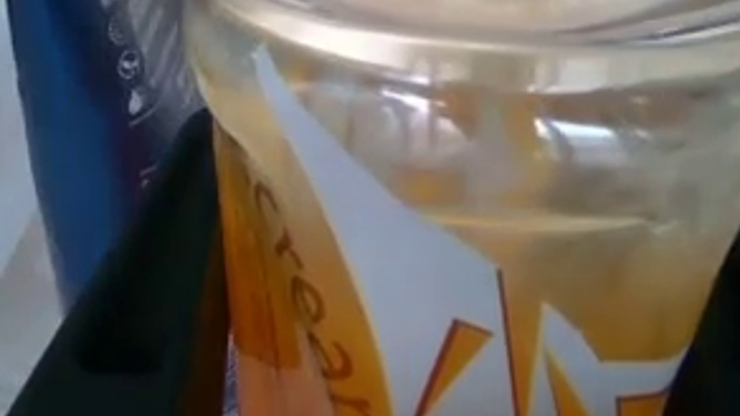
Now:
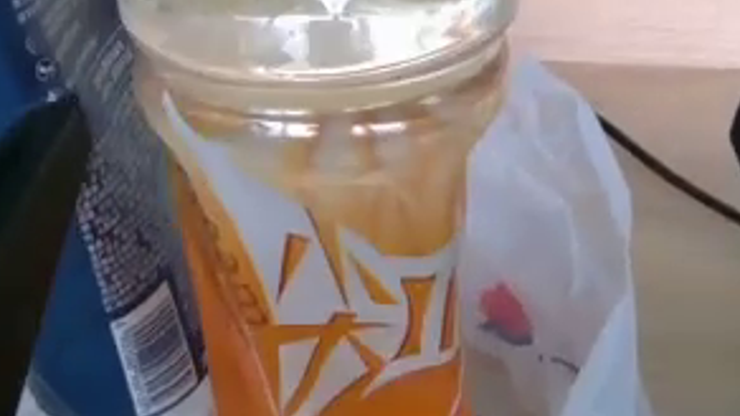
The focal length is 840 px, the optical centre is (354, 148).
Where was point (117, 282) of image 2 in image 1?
hidden
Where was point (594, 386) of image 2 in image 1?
out of view
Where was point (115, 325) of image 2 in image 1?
hidden
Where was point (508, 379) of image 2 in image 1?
out of view
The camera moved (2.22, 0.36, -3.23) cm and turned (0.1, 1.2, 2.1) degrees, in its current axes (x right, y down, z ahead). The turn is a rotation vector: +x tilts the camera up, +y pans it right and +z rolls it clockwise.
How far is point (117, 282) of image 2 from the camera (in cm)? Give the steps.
In image 1: hidden, so can't triangulate
Depth by eye ≈ 21.0 cm
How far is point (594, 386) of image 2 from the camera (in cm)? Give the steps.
In image 1: out of view, so can't triangulate
Depth by eye ≈ 22.4 cm
